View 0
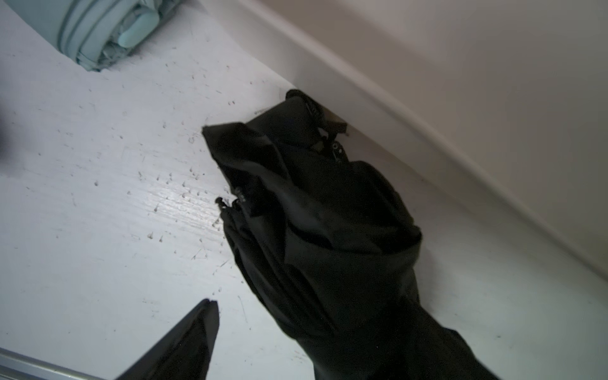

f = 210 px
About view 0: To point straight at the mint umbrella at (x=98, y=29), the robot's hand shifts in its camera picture up.
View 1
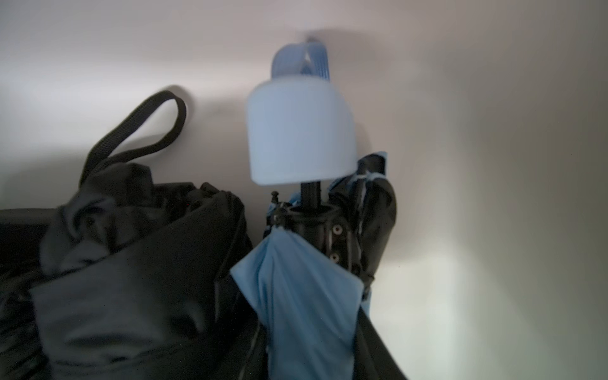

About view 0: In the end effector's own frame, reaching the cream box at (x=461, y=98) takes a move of 90mm to the right, 76mm up and 71mm forward.
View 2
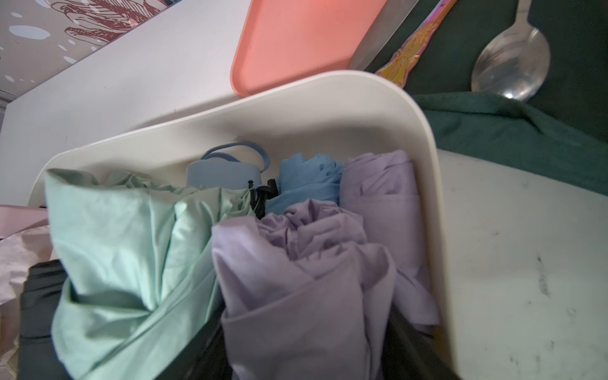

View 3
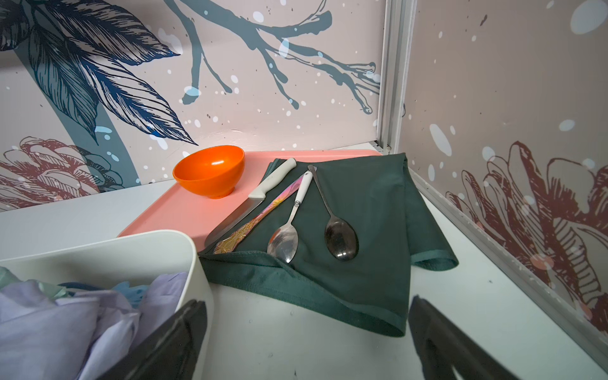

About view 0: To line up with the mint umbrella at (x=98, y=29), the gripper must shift left.
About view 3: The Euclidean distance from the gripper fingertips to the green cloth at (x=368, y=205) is 209mm.
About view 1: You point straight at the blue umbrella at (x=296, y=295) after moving 3mm to the left and 28mm up.
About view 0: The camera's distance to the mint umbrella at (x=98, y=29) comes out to 91mm.
